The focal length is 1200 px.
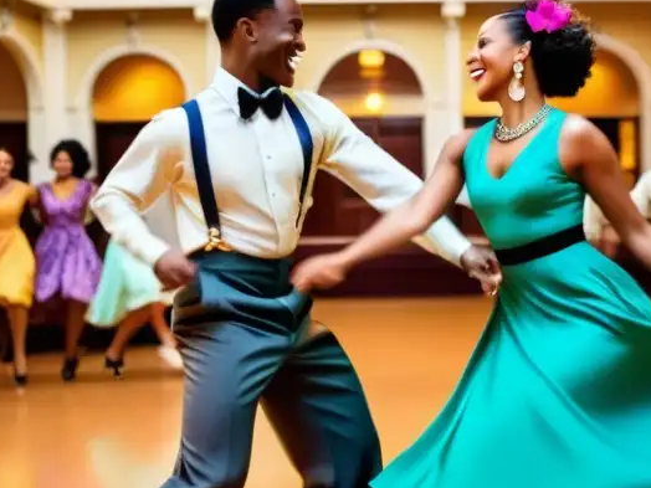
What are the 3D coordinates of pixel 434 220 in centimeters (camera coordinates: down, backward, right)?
(-5, -274, 25)

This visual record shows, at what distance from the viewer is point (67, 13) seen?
15444 millimetres

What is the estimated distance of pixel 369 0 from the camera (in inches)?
606

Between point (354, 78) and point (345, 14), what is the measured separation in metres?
1.29

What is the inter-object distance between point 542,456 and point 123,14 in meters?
14.2

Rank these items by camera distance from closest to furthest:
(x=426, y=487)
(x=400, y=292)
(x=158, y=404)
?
(x=426, y=487) → (x=158, y=404) → (x=400, y=292)

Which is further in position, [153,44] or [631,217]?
[153,44]

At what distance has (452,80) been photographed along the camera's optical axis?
1566cm

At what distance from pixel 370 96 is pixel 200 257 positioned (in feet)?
46.7

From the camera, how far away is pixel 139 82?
17183 mm

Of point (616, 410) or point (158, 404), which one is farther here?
point (158, 404)

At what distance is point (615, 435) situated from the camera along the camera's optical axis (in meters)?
2.47

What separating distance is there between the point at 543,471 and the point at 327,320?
33.2ft

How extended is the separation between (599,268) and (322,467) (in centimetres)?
74

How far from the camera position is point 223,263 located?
8.47ft

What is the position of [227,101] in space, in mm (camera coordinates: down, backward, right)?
(-311, -2621, -212)

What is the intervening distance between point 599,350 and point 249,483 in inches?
106

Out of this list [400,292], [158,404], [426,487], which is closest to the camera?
[426,487]

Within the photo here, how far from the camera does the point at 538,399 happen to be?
8.21ft

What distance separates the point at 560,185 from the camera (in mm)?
2573

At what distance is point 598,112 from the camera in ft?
55.5

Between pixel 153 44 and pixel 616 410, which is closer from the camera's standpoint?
pixel 616 410

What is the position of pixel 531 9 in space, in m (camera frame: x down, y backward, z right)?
(-0.52, -2.68, 0.46)
